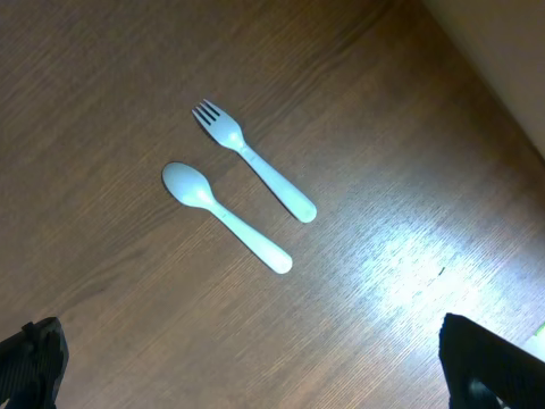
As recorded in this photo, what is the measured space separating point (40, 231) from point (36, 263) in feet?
0.103

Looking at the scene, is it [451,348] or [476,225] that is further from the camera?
[476,225]

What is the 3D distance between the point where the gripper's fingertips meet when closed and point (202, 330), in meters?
0.302

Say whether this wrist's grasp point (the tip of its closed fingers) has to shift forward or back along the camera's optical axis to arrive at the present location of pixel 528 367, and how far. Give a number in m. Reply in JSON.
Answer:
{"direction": "back", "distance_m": 0.023}

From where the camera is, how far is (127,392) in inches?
14.38

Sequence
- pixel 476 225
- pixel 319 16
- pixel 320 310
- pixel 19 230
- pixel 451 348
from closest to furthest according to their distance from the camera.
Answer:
pixel 451 348 → pixel 19 230 → pixel 319 16 → pixel 320 310 → pixel 476 225

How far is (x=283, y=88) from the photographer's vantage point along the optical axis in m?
0.365

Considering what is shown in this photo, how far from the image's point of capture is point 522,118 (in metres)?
0.408

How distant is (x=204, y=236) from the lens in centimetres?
36.5

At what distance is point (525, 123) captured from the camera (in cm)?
40.9

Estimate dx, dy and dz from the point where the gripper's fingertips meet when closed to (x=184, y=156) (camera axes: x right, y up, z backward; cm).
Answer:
(-7.8, 8.1, -25.8)

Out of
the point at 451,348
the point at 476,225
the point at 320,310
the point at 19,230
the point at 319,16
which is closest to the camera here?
the point at 451,348

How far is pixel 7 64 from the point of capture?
0.314m

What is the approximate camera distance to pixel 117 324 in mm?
357

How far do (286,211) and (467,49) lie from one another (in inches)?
9.88

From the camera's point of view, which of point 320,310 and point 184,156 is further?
point 320,310

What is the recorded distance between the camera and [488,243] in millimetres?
427

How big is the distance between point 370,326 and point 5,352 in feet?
1.278

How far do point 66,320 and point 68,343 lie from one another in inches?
0.93

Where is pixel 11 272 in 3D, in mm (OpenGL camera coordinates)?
(-250, -65, -332)

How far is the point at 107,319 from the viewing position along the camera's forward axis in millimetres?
354

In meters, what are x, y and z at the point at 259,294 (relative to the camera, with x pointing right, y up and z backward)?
(-0.014, -0.093, -0.382)

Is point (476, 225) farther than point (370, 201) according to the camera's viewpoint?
Yes

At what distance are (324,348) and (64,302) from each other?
10.69 inches

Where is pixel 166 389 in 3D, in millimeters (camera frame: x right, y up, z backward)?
(-110, -191, -373)

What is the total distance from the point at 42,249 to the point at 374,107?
357mm

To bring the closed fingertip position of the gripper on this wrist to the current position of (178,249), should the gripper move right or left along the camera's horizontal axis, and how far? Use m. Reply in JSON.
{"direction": "left", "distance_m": 0.086}
